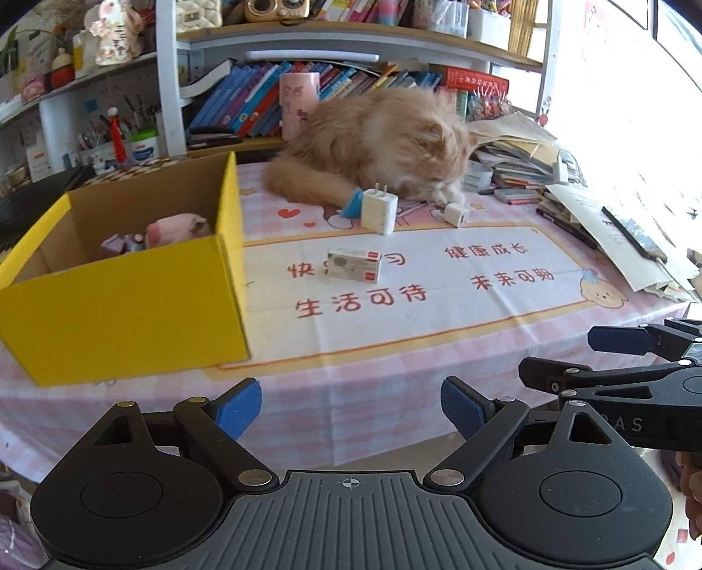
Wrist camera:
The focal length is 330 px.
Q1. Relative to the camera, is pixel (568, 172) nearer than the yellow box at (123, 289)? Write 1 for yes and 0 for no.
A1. 0

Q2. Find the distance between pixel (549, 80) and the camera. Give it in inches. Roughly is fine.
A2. Depth: 24 in.

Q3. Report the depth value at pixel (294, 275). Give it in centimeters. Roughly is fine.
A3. 35 cm.

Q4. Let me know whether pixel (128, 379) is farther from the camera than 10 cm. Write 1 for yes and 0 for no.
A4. 1

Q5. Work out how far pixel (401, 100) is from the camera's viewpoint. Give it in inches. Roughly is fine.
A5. Maybe 18 in.

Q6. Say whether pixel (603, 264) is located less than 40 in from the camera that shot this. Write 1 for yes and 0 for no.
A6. 1

